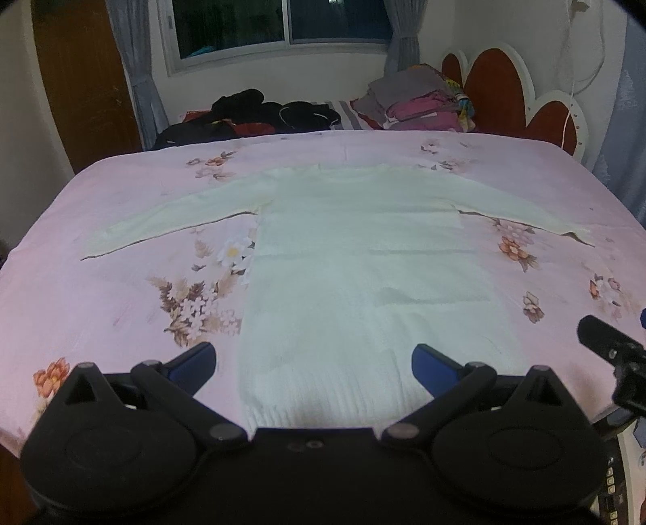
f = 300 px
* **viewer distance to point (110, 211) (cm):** 57.6
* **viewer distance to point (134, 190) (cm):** 63.0
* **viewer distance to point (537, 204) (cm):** 55.1
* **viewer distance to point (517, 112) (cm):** 110.7
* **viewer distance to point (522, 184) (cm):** 60.8
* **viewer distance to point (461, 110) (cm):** 140.1
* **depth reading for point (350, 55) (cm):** 173.3
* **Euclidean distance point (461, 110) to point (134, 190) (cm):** 168.4
